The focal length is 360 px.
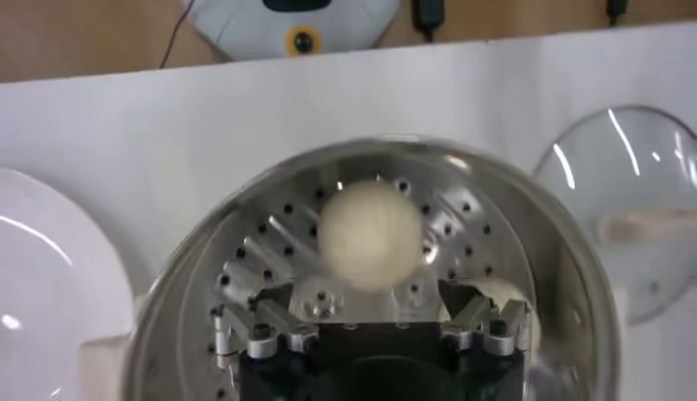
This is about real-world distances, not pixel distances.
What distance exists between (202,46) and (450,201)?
104.5cm

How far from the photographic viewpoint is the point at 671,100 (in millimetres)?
489

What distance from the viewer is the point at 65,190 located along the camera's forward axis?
363mm

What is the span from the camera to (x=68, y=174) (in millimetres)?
363

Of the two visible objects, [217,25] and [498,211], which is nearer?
[498,211]

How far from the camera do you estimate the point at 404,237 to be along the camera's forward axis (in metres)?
0.227

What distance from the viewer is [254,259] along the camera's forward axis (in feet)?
0.835

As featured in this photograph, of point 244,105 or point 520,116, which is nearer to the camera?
point 244,105

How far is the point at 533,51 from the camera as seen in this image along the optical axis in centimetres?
45.1

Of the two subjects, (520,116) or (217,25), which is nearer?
(520,116)

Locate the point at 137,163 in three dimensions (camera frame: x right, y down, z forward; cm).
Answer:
(-22.4, -4.2, 37.4)

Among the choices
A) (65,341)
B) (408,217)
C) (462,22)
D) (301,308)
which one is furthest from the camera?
(462,22)

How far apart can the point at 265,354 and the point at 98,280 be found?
319mm

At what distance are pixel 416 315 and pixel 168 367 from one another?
0.179 meters

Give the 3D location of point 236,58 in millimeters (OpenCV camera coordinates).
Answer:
(-281, -355, 872)

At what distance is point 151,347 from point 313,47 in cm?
81.3

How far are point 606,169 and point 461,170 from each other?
339 mm

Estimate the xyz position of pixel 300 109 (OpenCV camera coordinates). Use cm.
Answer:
(-5.8, -10.5, 40.0)

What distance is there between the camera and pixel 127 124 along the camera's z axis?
36.9 centimetres

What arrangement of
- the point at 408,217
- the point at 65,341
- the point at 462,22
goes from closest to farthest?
the point at 408,217, the point at 65,341, the point at 462,22

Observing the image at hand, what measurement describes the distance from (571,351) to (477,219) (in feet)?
0.368

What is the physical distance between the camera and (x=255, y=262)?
0.837ft

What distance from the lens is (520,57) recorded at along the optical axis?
448mm
